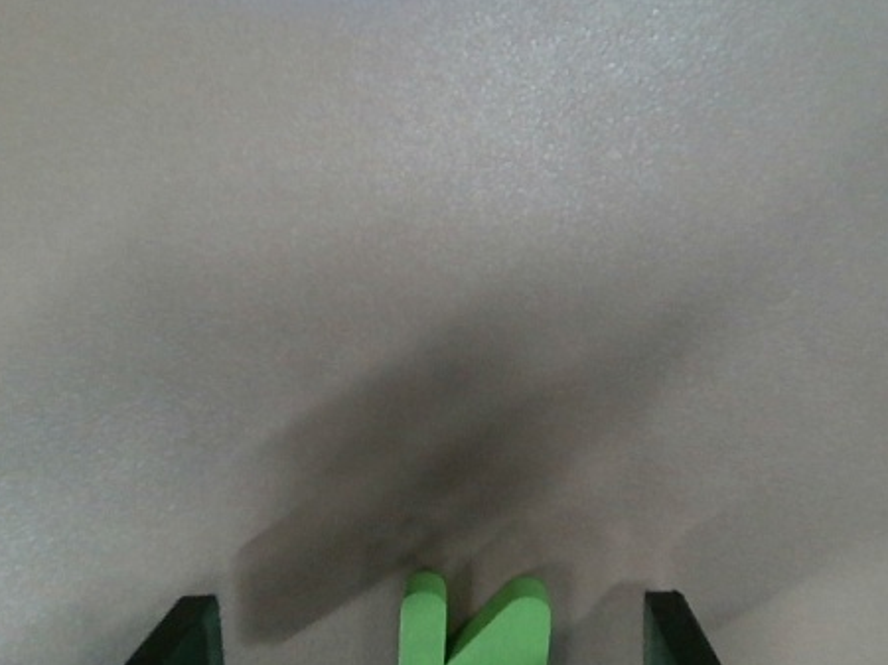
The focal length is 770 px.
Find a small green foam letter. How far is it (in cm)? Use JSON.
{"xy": [504, 644], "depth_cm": 14.9}
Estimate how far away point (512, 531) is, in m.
0.153
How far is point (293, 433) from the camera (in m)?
0.149
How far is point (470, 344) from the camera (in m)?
0.147
